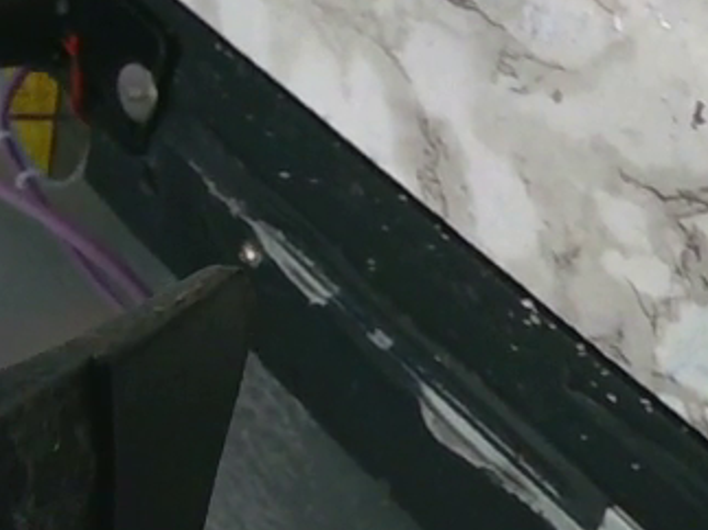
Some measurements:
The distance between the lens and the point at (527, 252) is 34.1 cm.
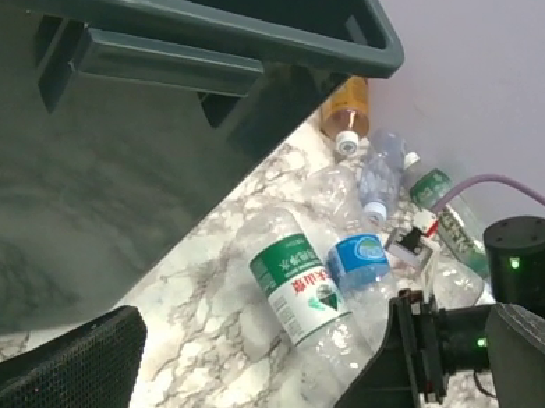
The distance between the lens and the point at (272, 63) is 27.8 cm.
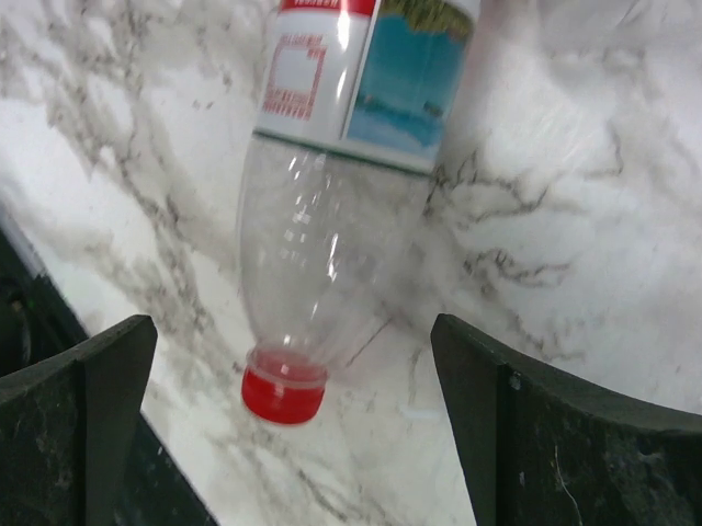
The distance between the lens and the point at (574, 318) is 17.5 cm.
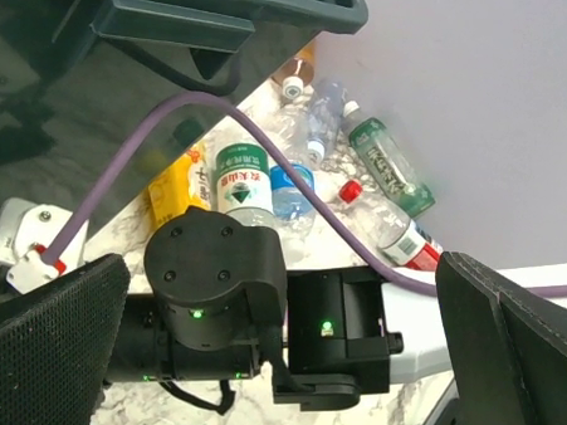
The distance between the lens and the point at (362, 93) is 92.6 cm.
